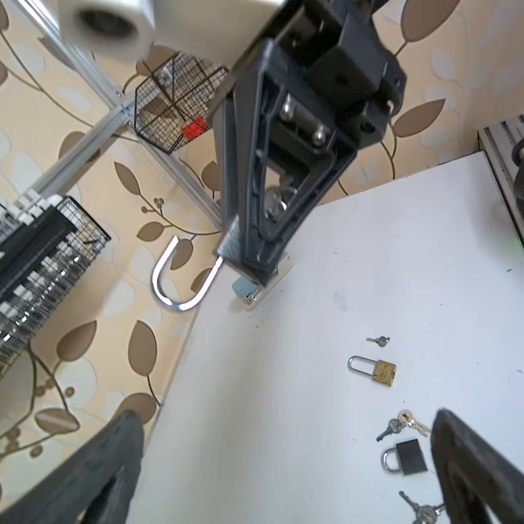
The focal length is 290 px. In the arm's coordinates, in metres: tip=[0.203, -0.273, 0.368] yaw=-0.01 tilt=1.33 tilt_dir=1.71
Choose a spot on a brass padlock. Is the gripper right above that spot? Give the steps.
Brass padlock: at (378, 372)
Spot straight below the gripper: below the picture
Gap right in the picture: about -0.040 m
Gap up in the picture: about 0.182 m
Picture right, in the arm's axes = (cos(yaw), sin(yaw)) = (cos(-0.01), sin(-0.01)) = (1.000, -0.010)
Picture up, in the arm's axes = (-sin(yaw), cos(yaw)) = (0.010, 1.000)
Move = gap right * picture right + gap up * picture up = -0.040 * (1.000, -0.010) + 0.182 * (0.010, 1.000) = (-0.038, 0.182) m
Goal = tip + move = (0.203, -0.273) + (-0.038, 0.182) = (0.165, -0.091) m
Distance to move = sqrt((-0.038)^2 + 0.182^2) = 0.186 m
Lined up (within 0.02 m)? 0.186 >= 0.02, so no
